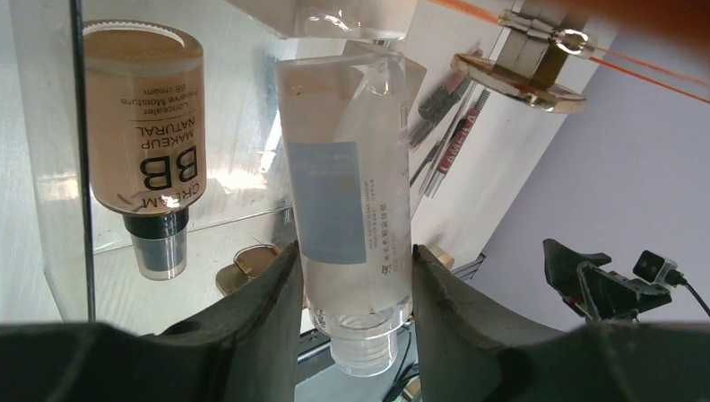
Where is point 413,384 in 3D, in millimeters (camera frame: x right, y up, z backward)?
(166, -517, -1077)

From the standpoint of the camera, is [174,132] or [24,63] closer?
[174,132]

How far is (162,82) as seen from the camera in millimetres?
108

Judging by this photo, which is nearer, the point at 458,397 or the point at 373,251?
the point at 458,397

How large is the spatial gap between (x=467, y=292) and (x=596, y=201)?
94.3 cm

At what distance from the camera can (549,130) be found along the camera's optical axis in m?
0.818

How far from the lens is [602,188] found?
86.3 centimetres

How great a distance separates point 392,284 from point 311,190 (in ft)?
0.139

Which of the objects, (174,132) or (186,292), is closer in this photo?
(174,132)

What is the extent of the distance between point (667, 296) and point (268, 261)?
544 millimetres

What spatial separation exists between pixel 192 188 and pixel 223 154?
0.150 metres

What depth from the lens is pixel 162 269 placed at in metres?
0.158

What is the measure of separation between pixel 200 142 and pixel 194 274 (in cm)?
22.3

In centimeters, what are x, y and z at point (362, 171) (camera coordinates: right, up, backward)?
(0.2, 0.9, -11.6)

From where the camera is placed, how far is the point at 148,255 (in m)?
0.150

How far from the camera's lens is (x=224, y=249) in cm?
32.9

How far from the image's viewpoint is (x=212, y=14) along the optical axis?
21.7 centimetres

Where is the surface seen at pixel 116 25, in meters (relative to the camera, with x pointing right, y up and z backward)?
(-0.072, 0.053, -0.116)

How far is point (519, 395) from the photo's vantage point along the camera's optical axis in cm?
4.6

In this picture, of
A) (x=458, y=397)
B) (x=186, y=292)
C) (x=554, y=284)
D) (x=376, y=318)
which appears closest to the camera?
(x=458, y=397)

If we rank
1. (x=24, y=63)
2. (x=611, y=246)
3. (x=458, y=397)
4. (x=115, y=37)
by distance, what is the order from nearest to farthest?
(x=458, y=397), (x=115, y=37), (x=24, y=63), (x=611, y=246)

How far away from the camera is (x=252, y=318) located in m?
0.076

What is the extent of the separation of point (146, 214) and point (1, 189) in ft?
0.421
